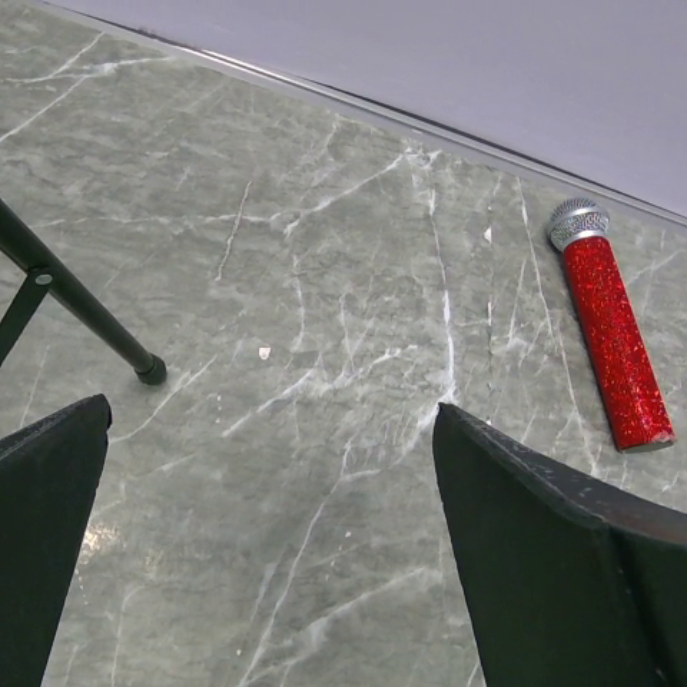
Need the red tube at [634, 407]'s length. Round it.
Somewhere around 19 cm.
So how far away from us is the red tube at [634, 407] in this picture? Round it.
Maybe 43 cm.
